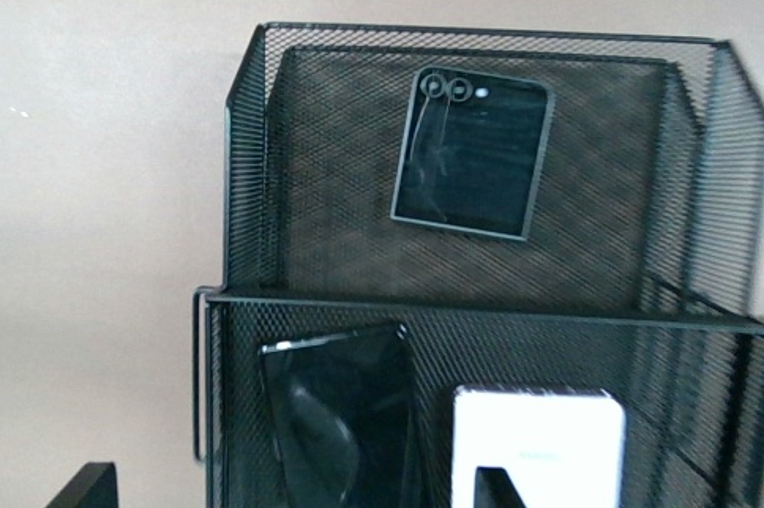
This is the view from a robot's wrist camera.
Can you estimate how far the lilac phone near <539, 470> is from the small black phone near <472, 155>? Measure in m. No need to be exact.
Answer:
0.16
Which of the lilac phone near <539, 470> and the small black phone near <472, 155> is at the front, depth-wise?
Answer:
lilac phone
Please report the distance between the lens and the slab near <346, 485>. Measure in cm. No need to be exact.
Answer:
29
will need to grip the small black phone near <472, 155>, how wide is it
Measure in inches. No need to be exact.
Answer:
3
